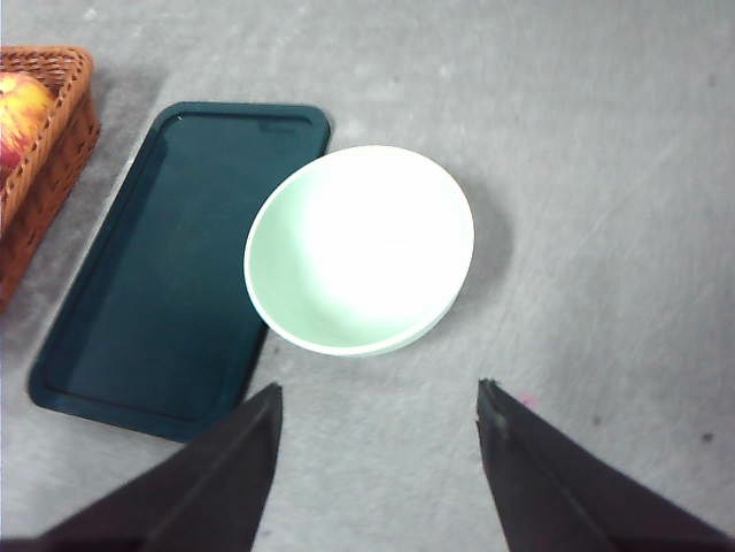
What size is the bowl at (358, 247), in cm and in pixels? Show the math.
Real size ≈ 13.5 cm
Edge pixels: (245, 251), (471, 251)
Size in the image = 471 - 245 = 226 px
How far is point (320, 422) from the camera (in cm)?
31.5
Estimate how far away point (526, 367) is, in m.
0.303
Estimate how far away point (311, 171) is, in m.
0.340
